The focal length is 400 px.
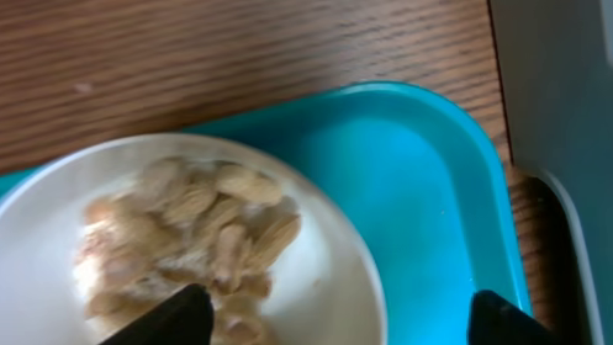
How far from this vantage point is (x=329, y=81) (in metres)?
0.159

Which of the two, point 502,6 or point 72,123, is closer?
point 502,6

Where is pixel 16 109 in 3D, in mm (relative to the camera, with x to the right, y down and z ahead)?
(-111, -25, 163)

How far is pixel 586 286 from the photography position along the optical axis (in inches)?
5.06

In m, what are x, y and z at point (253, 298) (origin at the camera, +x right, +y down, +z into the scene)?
(-0.020, 0.048, 0.155)

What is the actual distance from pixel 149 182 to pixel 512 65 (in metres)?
0.135

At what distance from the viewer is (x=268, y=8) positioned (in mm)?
155

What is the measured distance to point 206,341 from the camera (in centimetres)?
9.6

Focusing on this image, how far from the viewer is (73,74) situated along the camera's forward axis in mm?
160

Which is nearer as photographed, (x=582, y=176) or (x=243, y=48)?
(x=582, y=176)

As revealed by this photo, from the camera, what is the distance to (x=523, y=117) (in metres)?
0.142

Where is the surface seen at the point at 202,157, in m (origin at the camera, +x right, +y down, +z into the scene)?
(-0.033, -0.005, 0.134)

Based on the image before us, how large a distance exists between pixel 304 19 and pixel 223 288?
10.7 cm

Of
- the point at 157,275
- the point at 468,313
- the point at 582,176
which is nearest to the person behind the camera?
the point at 582,176

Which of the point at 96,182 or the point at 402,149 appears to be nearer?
the point at 96,182

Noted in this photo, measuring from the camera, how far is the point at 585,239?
12.4cm

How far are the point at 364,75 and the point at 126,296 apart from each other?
120 mm

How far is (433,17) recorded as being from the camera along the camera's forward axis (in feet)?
0.508

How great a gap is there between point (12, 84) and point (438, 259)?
0.182 metres

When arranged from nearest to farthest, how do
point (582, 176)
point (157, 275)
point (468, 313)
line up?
1. point (582, 176)
2. point (157, 275)
3. point (468, 313)

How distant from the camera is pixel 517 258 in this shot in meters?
0.151

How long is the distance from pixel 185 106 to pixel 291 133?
0.043 m

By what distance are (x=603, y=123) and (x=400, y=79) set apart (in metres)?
0.074
